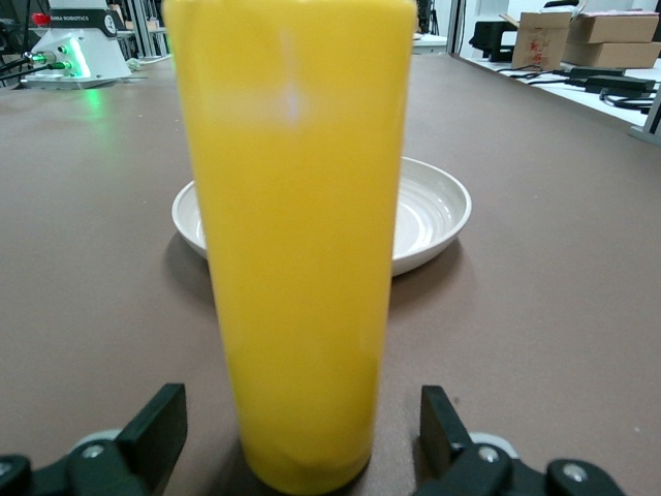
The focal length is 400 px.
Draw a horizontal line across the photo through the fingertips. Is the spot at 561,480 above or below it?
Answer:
below
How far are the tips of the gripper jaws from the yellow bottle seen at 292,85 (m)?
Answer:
0.13 meters
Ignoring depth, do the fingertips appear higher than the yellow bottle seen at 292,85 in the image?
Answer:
no
